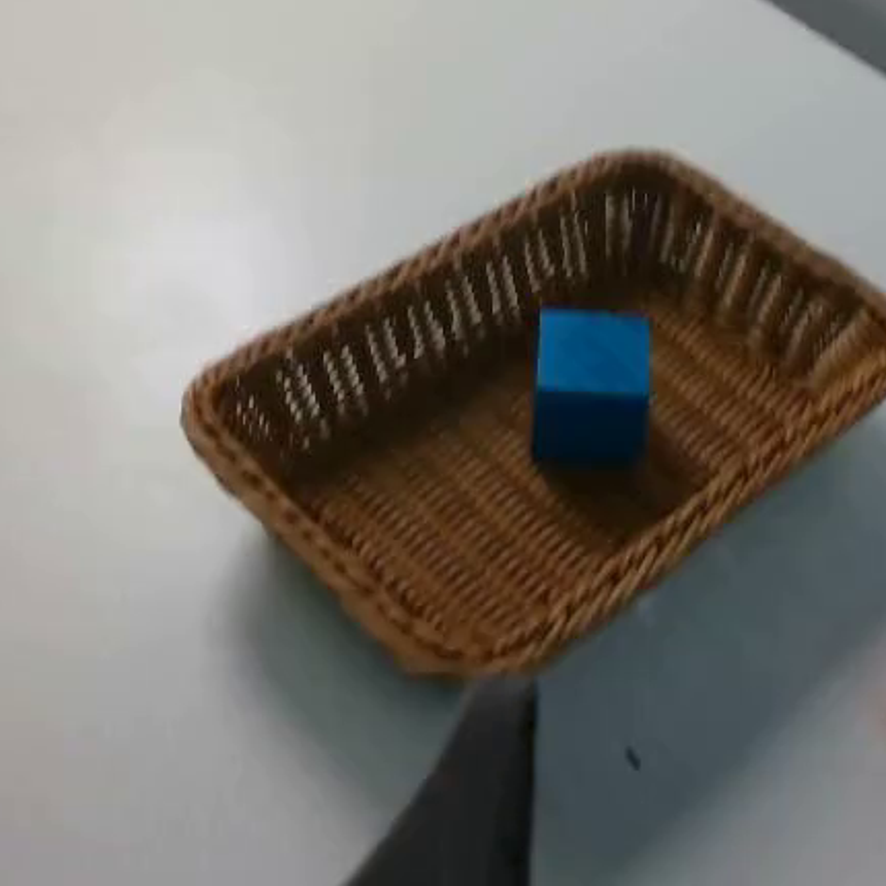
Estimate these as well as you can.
Q: I'd like to know the width of the blue cube at (592, 376). (Unit: mm) Tell me briefly.
A: The blue cube at (592, 376): about 48 mm.
Q: What is the real-world size of the blue cube at (592, 376) at its longest? (Unit: mm) Answer in a sentence.
A: I'd put the blue cube at (592, 376) at 69 mm.
Q: Let me know the depth of the blue cube at (592, 376). (Unit: mm) Answer in a sentence.
A: It's about 544 mm away.
